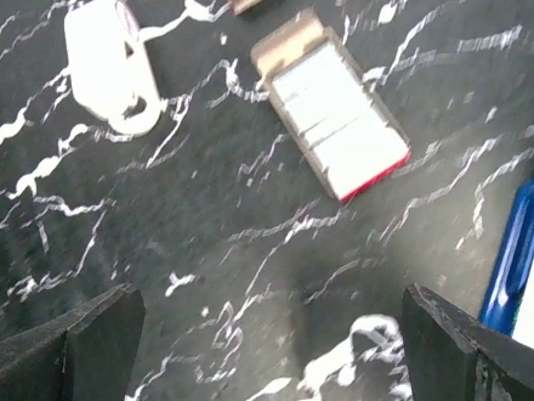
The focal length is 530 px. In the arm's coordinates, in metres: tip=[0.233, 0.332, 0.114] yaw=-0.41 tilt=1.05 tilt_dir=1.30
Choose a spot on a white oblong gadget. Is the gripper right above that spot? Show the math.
White oblong gadget: pixel (111, 68)
Spot straight below the gripper: (326, 305)
Error right in the image ≈ -0.090 m
Error up in the image ≈ 0.108 m
Image right, in the arm's axes = (cos(yaw), sin(yaw)) = (cos(-0.41), sin(-0.41)) = (0.917, -0.399)
Image up, in the arm's axes = (-sin(yaw), cos(yaw)) = (0.399, 0.917)
Move = error right × image right + error up × image up = -0.090 × (0.917, -0.399) + 0.108 × (0.399, 0.917) = (-0.039, 0.135) m
Goal = tip + move = (0.233, 0.332) + (-0.039, 0.135) = (0.194, 0.467) m
Length of the move = √((-0.039)² + 0.135²) = 0.141 m
Lined up (within 0.02 m)? 0.141 ≥ 0.02, so no
